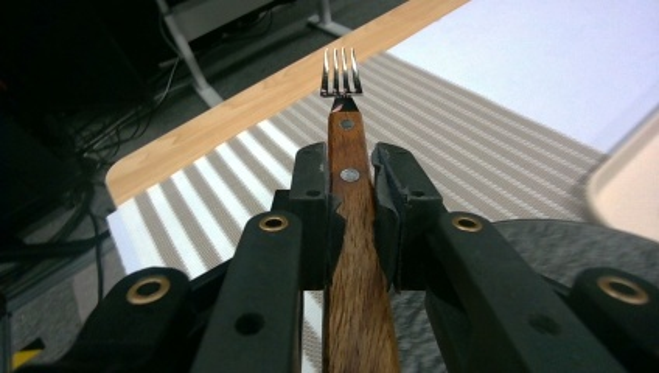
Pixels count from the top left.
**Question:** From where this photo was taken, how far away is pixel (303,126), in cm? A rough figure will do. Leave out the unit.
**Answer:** 31

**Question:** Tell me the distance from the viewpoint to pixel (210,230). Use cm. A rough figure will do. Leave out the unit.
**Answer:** 25

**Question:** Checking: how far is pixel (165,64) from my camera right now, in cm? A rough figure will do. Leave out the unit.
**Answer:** 147

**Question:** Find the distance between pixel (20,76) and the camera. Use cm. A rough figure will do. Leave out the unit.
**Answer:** 123

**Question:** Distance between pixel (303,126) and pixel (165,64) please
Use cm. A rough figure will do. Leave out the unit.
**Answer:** 143

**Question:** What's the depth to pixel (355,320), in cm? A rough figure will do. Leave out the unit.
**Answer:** 8

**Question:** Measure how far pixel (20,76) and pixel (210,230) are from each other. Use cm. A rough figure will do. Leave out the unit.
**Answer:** 149

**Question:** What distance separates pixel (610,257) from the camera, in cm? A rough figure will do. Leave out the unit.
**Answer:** 17

